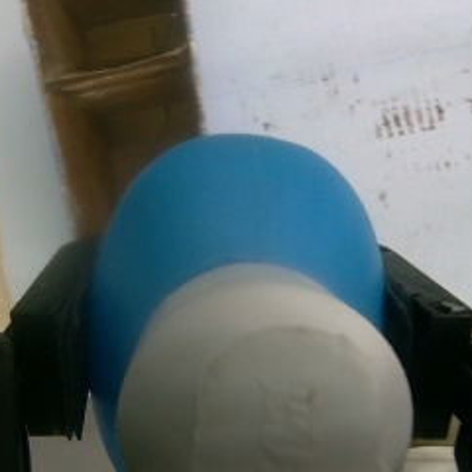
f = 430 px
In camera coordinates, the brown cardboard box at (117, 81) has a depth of 32.5 cm.
